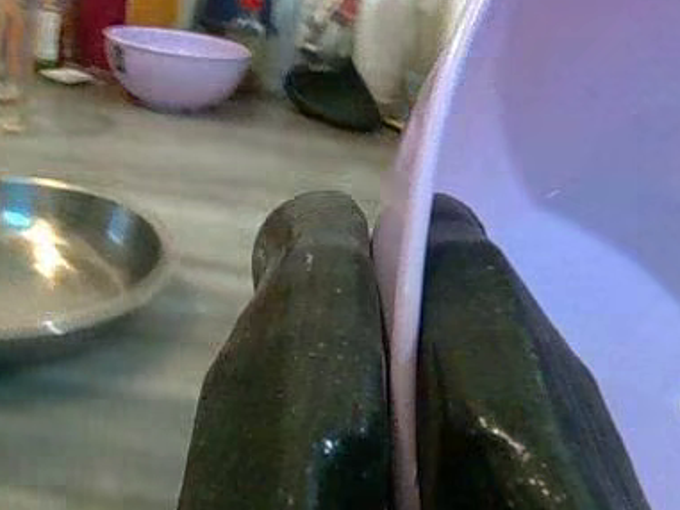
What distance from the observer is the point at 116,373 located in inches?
11.57

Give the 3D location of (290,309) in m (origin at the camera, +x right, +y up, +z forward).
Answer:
(-0.005, -0.005, 0.066)

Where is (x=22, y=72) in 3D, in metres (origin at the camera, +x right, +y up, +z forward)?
(-0.240, 0.138, 0.522)

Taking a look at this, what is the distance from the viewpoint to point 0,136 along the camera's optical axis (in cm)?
53.2

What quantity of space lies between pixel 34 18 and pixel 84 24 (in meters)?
0.278

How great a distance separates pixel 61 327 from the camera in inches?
10.53

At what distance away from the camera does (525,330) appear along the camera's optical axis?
0.066 metres

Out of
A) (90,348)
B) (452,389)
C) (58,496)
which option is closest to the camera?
(452,389)

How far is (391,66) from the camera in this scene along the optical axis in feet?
2.575

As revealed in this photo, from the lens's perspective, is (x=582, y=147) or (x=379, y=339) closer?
(x=379, y=339)

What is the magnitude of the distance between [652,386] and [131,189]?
395 millimetres

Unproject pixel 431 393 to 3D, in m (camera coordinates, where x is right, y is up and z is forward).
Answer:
(0.008, -0.012, 0.064)

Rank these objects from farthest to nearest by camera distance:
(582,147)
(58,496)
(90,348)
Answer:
(90,348), (58,496), (582,147)

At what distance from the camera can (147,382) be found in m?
0.292

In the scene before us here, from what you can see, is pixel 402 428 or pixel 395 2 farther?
pixel 395 2

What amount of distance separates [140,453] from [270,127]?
1.614 ft

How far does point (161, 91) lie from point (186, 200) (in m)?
0.233

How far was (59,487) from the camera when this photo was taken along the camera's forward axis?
0.235m

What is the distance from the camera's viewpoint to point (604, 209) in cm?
13.6

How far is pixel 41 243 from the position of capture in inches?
13.92

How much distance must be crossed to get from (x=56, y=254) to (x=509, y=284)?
321 mm

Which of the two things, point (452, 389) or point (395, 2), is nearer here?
point (452, 389)
